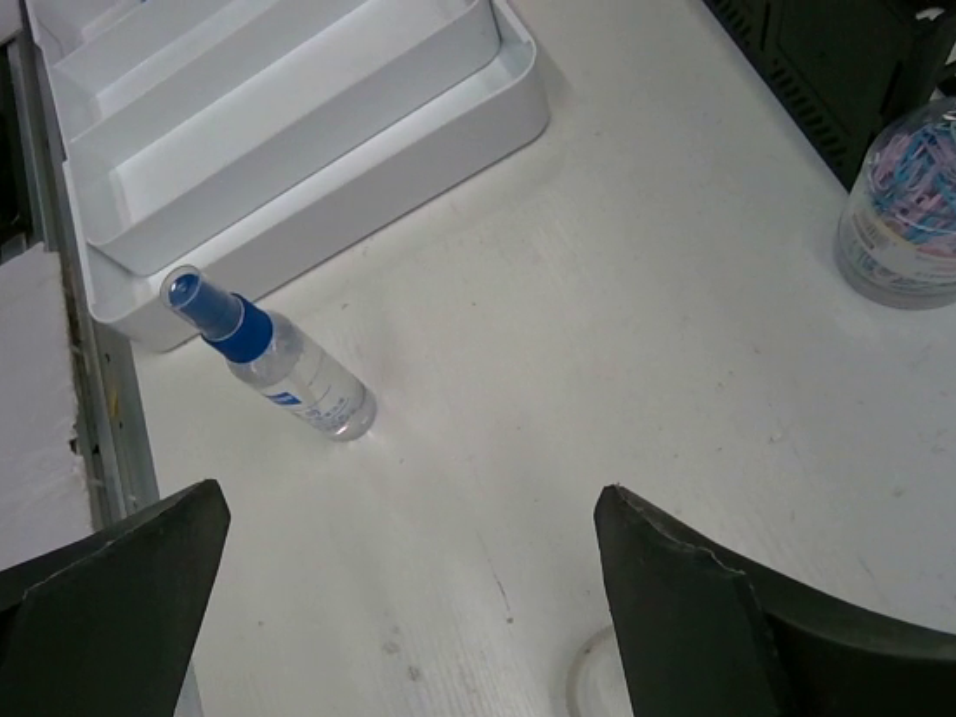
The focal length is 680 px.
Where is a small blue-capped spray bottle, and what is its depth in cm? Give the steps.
Pixel: (273, 356)
Endpoints: (244, 382), (291, 324)
Size in pixels = √((291 - 244)² + (382 - 324)²) = 75 px
Physical size ≈ 3.0 cm
Distance from the camera = focal length · physical size / size in pixels = 680 · 3.0 / 75 = 27.2 cm
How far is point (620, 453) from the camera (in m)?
0.295
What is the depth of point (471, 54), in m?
0.372
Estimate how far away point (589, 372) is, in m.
0.311
